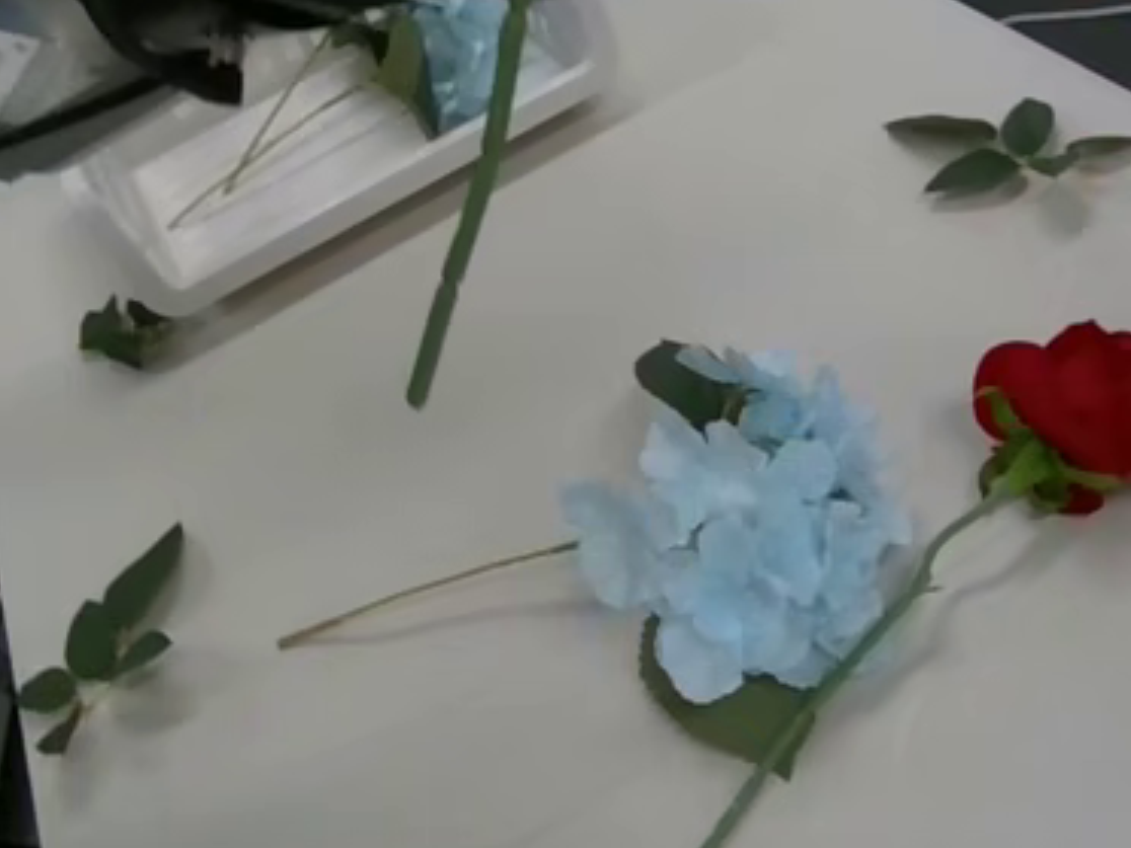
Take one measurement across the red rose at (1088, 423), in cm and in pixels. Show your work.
Real size ≈ 6.7 cm
Edges: (1049, 342), (1116, 481)
Apparent size = sqrt((1116 - 1049)^2 + (481 - 342)^2) = 154 px
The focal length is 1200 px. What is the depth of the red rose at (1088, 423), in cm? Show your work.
Depth = focal length * real size / apparent size = 1200 * 6.7 / 154 = 52.2 cm
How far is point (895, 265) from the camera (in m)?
0.674
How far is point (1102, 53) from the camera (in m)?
1.930
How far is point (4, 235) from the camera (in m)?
0.961
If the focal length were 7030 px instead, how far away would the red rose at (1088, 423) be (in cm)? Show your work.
Depth = focal length * real size / apparent size = 7030 * 6.7 / 154 = 305.9 cm
